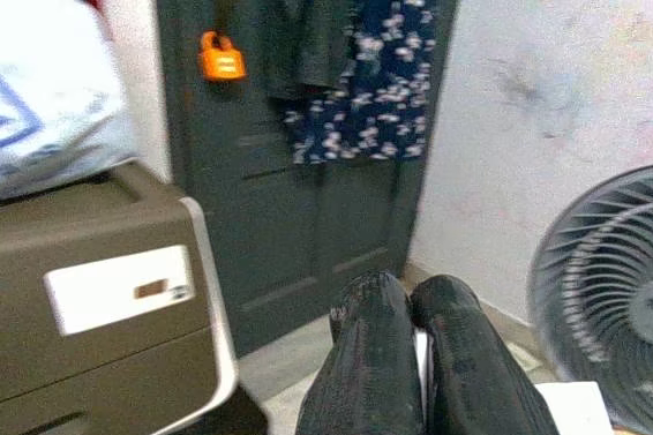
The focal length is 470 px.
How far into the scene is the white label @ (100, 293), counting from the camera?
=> 0.369 metres
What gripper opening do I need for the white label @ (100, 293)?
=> 0.051 metres
